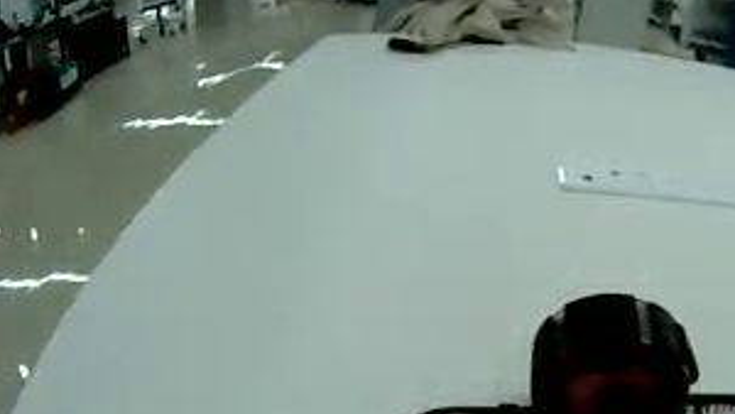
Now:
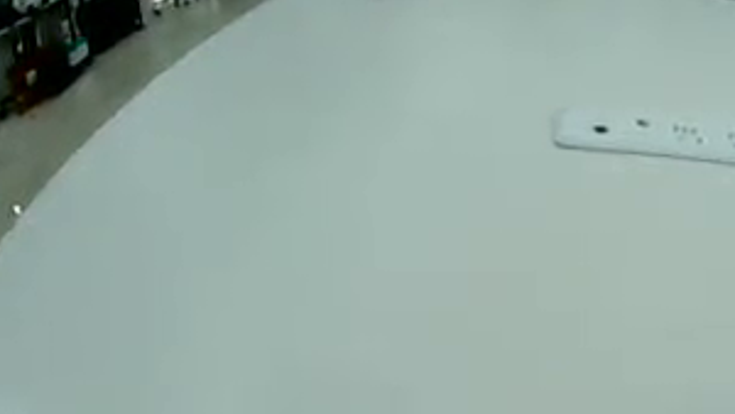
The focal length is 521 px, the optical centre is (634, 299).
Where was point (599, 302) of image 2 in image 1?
[596, 277]
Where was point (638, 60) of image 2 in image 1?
[612, 123]
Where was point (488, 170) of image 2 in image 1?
[522, 203]
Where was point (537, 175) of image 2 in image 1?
[553, 207]
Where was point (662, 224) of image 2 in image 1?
[631, 236]
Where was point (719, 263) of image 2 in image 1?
[664, 258]
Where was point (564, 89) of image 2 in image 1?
[562, 148]
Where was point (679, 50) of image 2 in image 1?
[642, 113]
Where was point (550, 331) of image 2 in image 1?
[570, 290]
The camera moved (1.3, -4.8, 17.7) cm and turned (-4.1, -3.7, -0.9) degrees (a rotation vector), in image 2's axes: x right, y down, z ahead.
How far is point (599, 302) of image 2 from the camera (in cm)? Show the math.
Same point in image 1: (596, 277)
Lens distortion: small
Without the rotation = (596, 277) rotated by (4.1, 3.7, 0.9) degrees = (630, 239)
Disparity in y = 239 - 302 = -63 px
Pixels from centre = 239 - 299 = -60 px
Depth = (focal length · move down - pixels from centre · move ahead) / disparity = (521 · (-4.8) - (-60) · 17.7) / (-63) = (-2500.8 - (-1062)) / (-63) = -1438.8 / (-63) = 22.8 cm
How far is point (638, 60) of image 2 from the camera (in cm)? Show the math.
Same point in image 1: (612, 123)
Lens distortion: too large to triangulate
Estimated depth ≈ 46.0 cm
